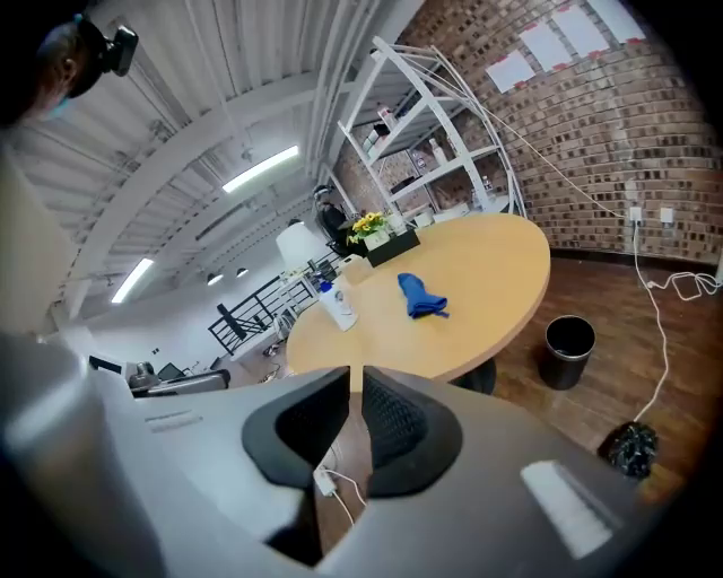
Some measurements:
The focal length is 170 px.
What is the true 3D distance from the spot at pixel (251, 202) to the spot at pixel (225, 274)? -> roughly 206.0 cm
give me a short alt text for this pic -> gripper facing a wooden table in a loft-style room
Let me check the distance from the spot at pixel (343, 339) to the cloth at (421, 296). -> roughly 21.9 cm
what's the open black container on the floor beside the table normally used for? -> holding trash
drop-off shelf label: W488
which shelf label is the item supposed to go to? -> it's supposed to go to the shelf labelled W488.
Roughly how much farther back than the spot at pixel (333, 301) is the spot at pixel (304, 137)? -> roughly 188.5 cm
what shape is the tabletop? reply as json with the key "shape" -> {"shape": "rounded oval"}
